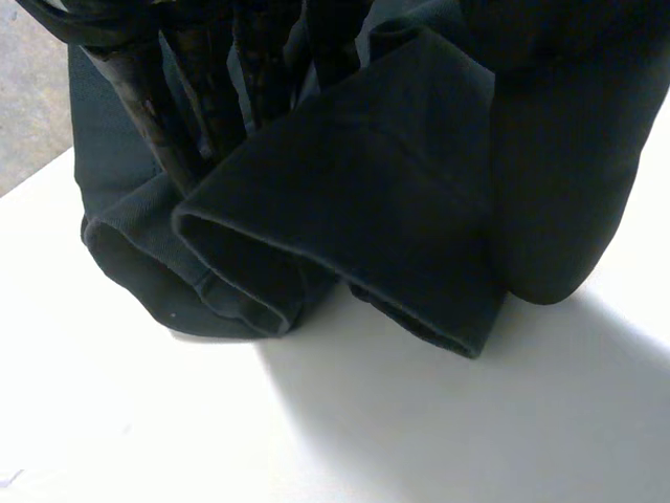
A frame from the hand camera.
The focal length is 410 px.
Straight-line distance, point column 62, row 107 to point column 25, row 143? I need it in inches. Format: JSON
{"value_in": 2.8}
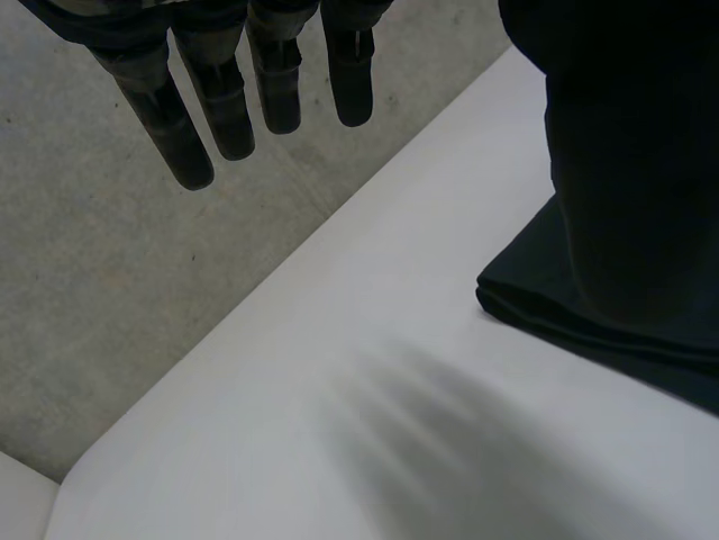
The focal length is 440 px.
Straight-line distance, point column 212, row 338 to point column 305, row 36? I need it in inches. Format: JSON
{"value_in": 19.1}
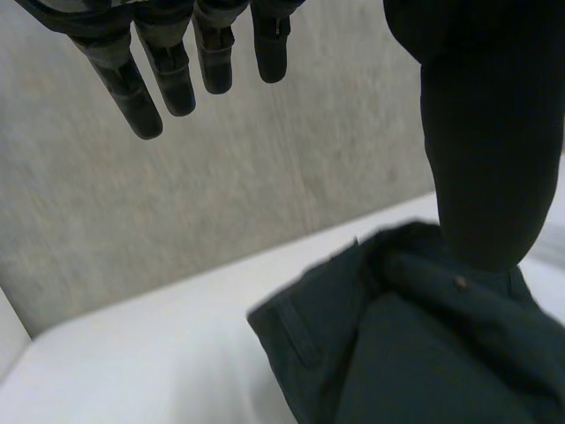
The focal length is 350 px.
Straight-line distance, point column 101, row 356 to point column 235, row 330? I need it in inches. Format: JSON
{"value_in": 8.5}
